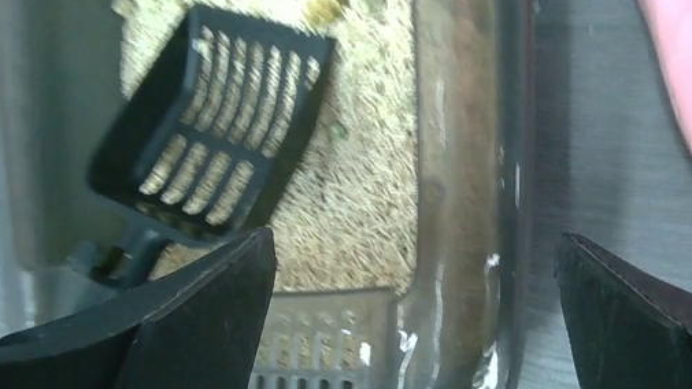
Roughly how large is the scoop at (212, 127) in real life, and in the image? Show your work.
Physical size ≈ 11.3 cm
Opposite edges: (156, 233), (270, 22)
Apparent size = √((270 − 156)² + (233 − 22)²) = 240 px
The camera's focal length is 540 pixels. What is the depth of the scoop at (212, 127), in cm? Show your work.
Depth = focal length × physical size ÷ apparent size = 540 × 11.3 ÷ 240 = 25.4 cm
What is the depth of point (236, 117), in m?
0.278
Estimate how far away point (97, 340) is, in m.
0.074
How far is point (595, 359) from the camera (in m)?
0.118
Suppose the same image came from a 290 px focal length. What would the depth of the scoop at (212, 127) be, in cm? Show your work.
Depth = focal length × physical size ÷ apparent size = 290 × 11.3 ÷ 240 = 13.7 cm
